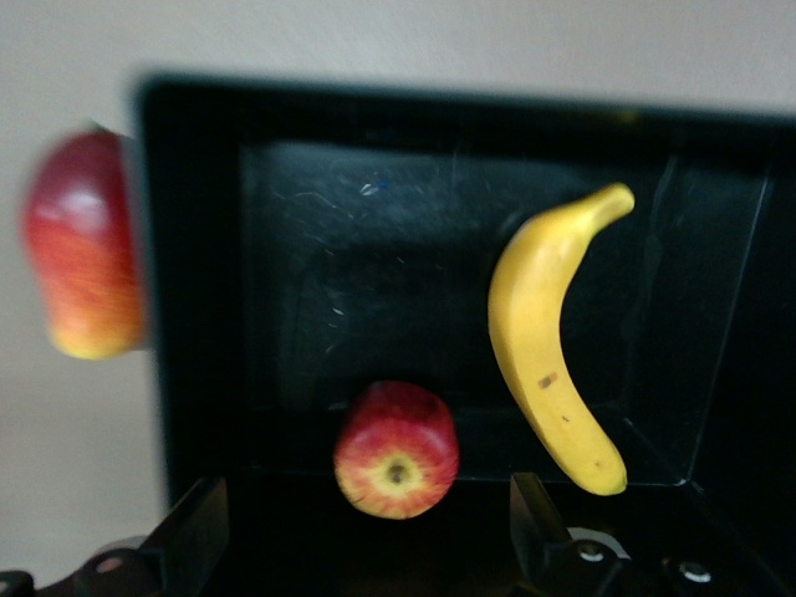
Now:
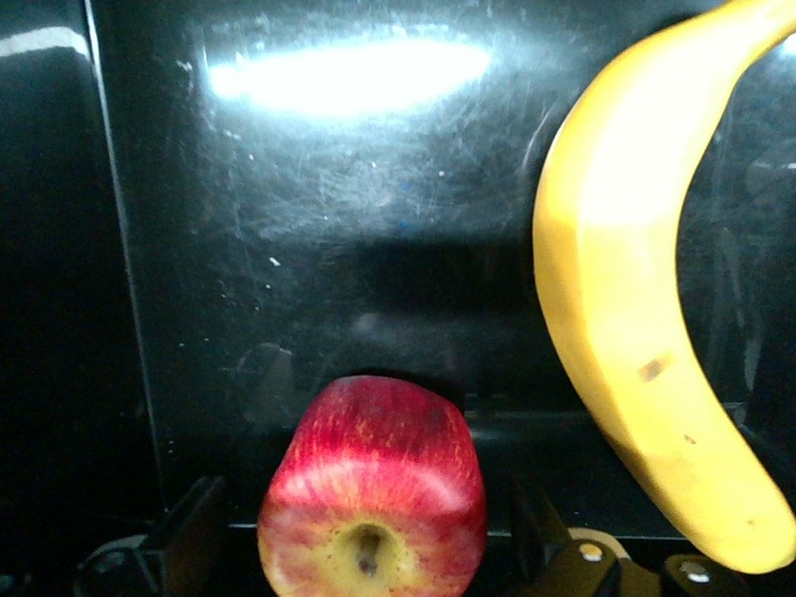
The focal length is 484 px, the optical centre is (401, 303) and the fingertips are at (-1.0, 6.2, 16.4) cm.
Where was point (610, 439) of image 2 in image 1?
[525, 419]
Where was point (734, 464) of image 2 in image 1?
[588, 432]
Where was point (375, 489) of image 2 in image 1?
[403, 440]
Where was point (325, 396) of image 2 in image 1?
[369, 392]
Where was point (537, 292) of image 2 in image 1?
[490, 337]
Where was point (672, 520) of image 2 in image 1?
[558, 464]
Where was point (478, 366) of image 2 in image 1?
[452, 375]
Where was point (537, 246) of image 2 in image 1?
[489, 312]
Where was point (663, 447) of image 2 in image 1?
[551, 422]
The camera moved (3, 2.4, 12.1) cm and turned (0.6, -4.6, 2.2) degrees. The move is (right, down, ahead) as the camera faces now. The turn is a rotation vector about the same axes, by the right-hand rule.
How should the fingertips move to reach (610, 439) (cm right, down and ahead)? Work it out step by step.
Same point in image 1: (525, 419)
Lens distortion: small
Corrected for the turn = (525, 419) rotated by (-0.6, 4.6, -2.2) degrees = (572, 422)
Shift in x = 572 - 610 = -38 px
Pixels from centre = 572 - 401 = 171 px
Depth = (focal length · move right - pixels from centre · move ahead) / shift = (484 · 3 - 171 · 12.1) / (-38) = (1452 - 2069.1) / (-38) = -617.1 / (-38) = 16.2 cm
Right of the camera = (x - centre x) · depth / focal length = (610 - 401) · 16.2 / 484 = 7.0 cm
Down from the camera = (y - centre y) · depth / focal length = (439 - 303) · 16.2 / 484 = 4.6 cm
From the fingertips = (right, down, depth) - fingertips = (7.0, 4.6, 16.2) - (-1.0, 6.2, 16.4) = (8.0, -1.6, -0.2) cm
Is that point where the fingertips would close? no
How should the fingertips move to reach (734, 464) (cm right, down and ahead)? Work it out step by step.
Same point in image 1: (588, 432)
Lens distortion: small
Corrected for the turn = (588, 432) rotated by (-0.6, 4.6, -2.2) degrees = (640, 434)
Shift in x = 640 - 734 = -94 px
Pixels from centre = 640 - 401 = 239 px
Depth = (focal length · move right - pixels from centre · move ahead) / shift = (484 · 3 - 239 · 12.1) / (-94) = (1452 - 2891.9) / (-94) = -1439.9 / (-94) = 15.3 cm
Right of the camera ≈ 10.7 cm
Down from the camera ≈ 5.1 cm
From the fingertips = (right, down, depth) - fingertips = (10.7, 5.1, 15.3) - (-1.0, 6.2, 16.4) = (11.7, -1.1, -1.1) cm
Is that point where the fingertips would close? no
